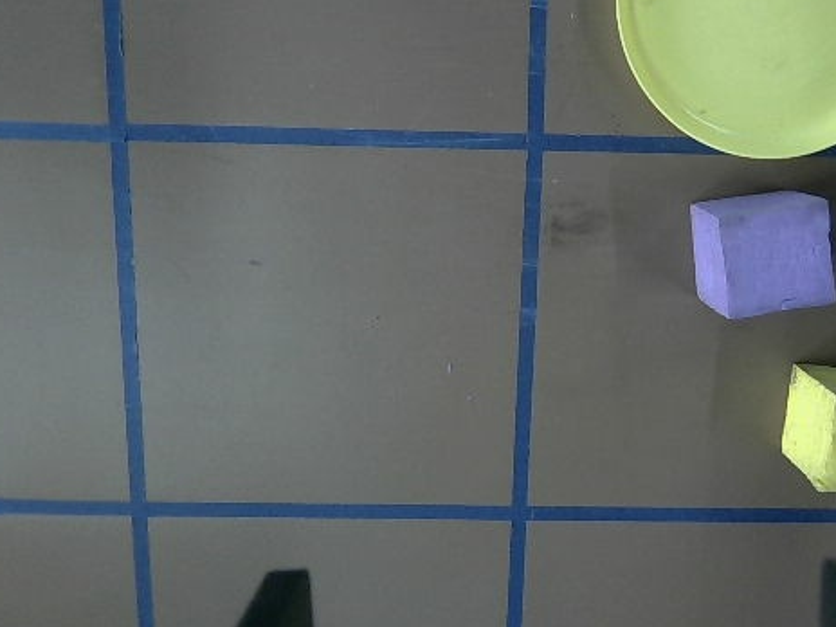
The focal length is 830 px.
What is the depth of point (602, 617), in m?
0.561
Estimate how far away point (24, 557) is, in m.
0.540
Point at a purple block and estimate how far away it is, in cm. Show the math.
Pixel: (759, 244)
Opposite edges: (695, 262), (830, 247)
Apparent size = sqrt((830 - 695)**2 + (262 - 247)**2) = 136 px
Physical size ~ 7.5 cm
Depth = focal length * physical size / apparent size = 830 * 7.5 / 136 = 45.8 cm
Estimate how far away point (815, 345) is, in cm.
52.6
